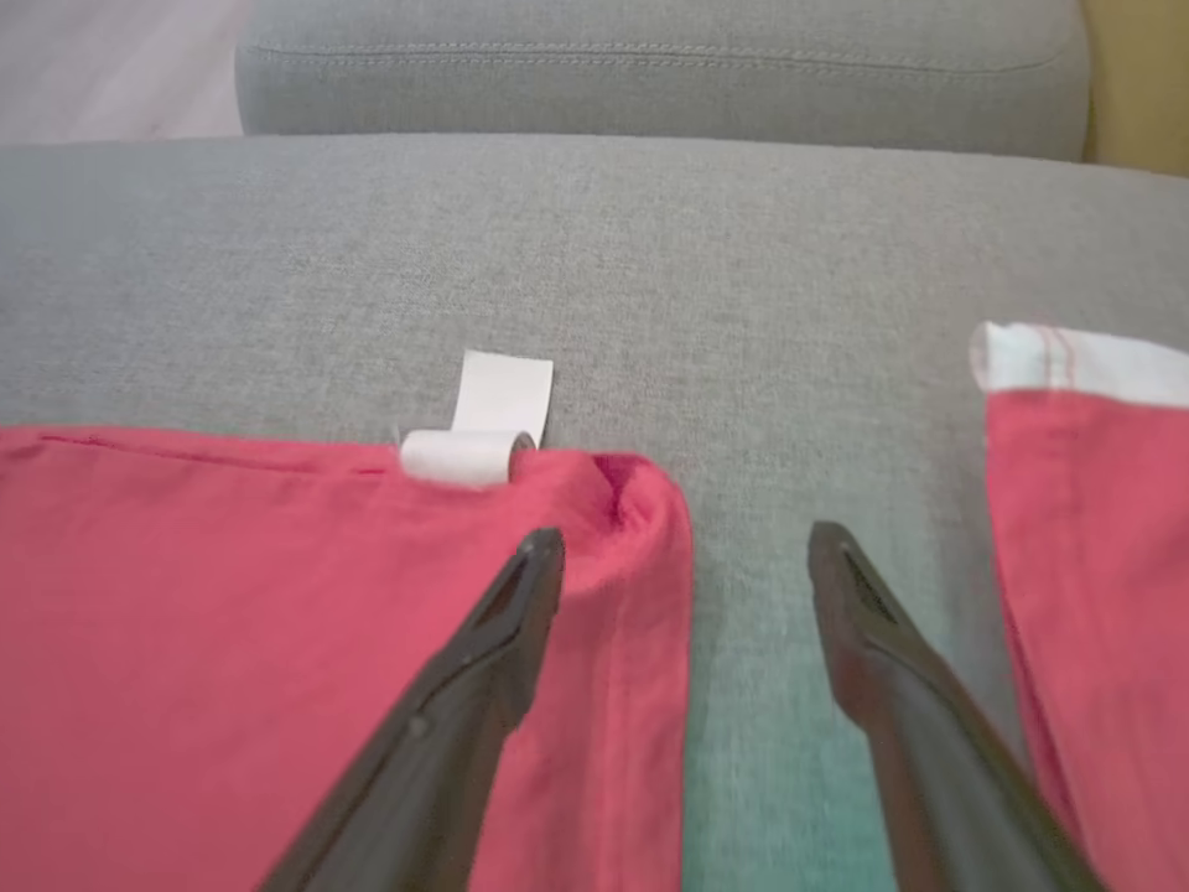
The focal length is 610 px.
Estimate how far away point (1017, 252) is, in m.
0.207
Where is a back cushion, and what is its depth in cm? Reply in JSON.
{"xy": [649, 62], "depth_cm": 33.2}
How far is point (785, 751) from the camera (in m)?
0.132
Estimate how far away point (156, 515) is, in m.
0.157
